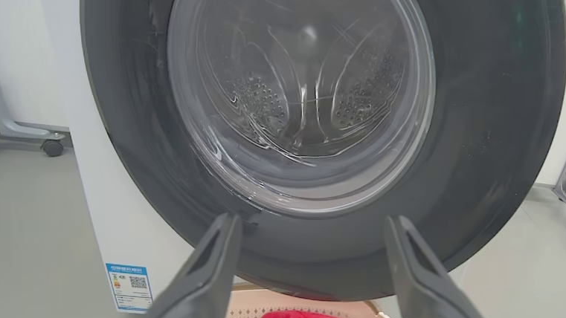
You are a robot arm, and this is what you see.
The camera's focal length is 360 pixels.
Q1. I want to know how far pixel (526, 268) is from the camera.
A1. About 832 mm

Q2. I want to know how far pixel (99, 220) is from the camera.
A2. About 534 mm

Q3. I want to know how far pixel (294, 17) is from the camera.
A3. About 429 mm

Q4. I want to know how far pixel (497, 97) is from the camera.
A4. About 260 mm

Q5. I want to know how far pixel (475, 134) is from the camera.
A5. About 278 mm

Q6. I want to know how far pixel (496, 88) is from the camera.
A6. About 259 mm

